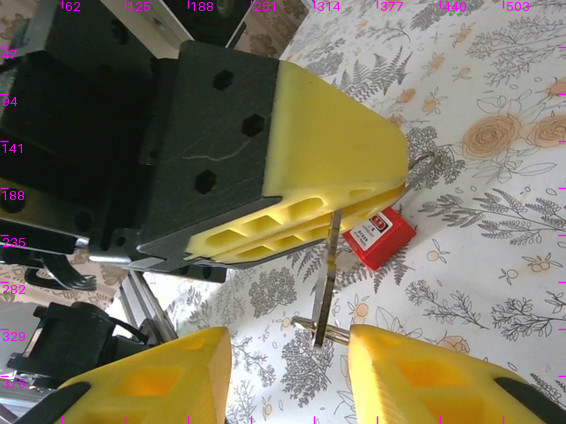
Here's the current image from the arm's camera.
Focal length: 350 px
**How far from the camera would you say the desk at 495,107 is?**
~272 mm

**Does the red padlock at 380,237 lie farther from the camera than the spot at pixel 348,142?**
yes

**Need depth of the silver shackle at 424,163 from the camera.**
~295 mm

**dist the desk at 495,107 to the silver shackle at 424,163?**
~68 mm

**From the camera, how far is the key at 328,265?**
~88 mm

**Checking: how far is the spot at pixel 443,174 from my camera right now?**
~276 mm

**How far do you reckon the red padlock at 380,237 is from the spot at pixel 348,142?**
~192 mm

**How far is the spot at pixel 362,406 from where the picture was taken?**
~82 mm

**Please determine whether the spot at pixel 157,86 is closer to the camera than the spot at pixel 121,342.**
yes

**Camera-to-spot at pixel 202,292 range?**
~451 mm

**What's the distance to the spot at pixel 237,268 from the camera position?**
~123 mm

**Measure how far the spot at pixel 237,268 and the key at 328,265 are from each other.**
~45 mm

